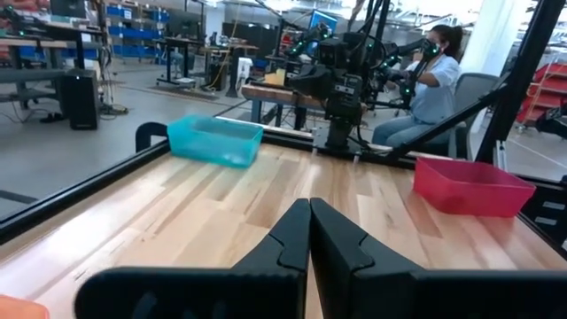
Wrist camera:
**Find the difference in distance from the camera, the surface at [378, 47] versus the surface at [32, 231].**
11.9 inches

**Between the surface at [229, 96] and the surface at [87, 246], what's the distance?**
196.5 inches

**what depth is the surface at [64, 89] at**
113.7 inches

